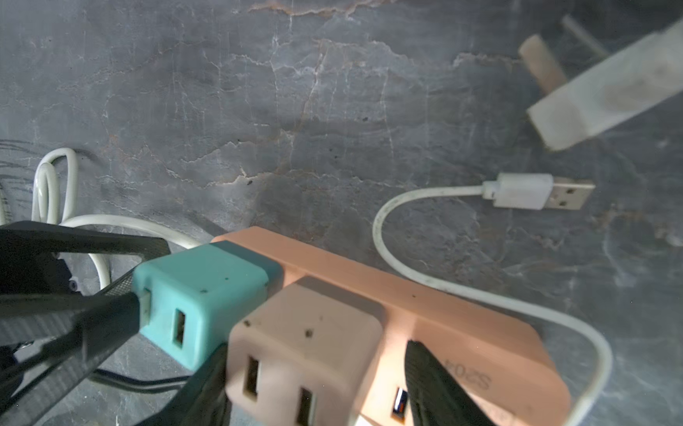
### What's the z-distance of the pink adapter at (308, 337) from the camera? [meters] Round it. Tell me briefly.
Looking through the camera, the pink adapter at (308, 337) is about 0.08 meters away.

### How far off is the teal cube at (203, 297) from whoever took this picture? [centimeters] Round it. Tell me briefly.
The distance between the lens and the teal cube at (203, 297) is 9 centimeters.

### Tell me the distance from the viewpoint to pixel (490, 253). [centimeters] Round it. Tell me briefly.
From the lens, pixel (490, 253) is about 12 centimeters away.

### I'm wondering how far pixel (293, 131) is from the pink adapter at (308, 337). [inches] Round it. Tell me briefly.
As the crow flies, the pink adapter at (308, 337) to pixel (293, 131) is 4 inches.

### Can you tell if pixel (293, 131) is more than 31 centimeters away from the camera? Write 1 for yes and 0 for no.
0

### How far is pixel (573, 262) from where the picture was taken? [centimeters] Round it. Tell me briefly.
Measured from the camera, pixel (573, 262) is 11 centimeters away.

